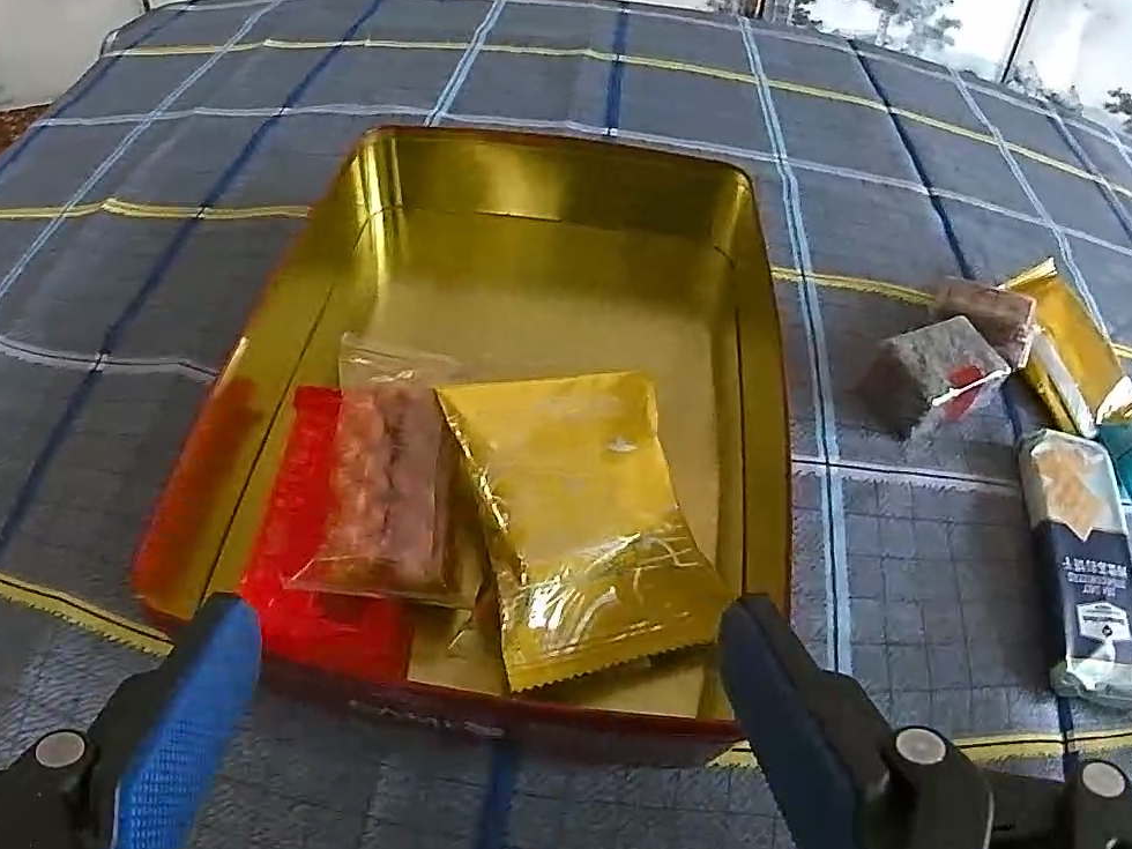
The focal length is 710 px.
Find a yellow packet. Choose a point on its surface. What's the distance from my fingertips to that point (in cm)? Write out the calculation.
Where the fingertips would meet: pixel (488, 598), depth ≈ 13.1 cm
Yellow packet: pixel (574, 507), depth ≈ 19.2 cm
Ahead = object depth − fingertip depth = 19.2 − 13.1 = 6.1 cm
Right of the fingertips ≈ 2.3 cm
Down from the fingertips ≈ -0.9 cm
Distance = √(ahead² + right² + down²) = √(6.1² + 2.3² + (-0.9)²) = 6.6 cm
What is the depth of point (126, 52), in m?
0.500
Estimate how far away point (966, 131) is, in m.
0.418
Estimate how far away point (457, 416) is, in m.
0.211
